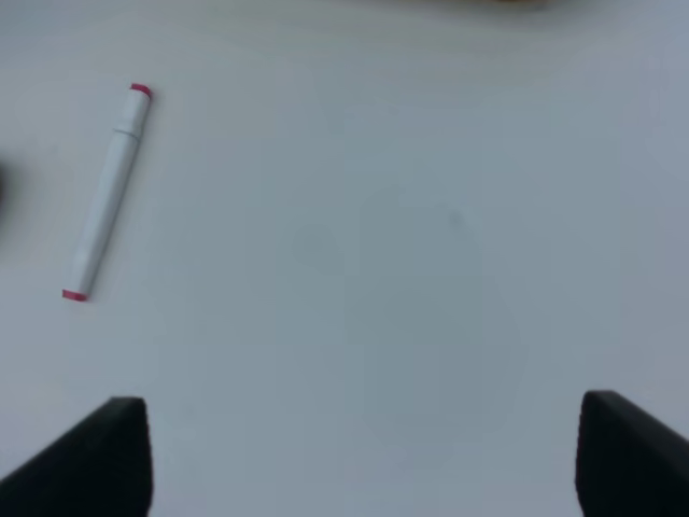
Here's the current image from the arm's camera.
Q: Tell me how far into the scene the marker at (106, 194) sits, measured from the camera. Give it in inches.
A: 17.1 in.
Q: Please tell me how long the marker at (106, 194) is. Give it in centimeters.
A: 15.7 cm.
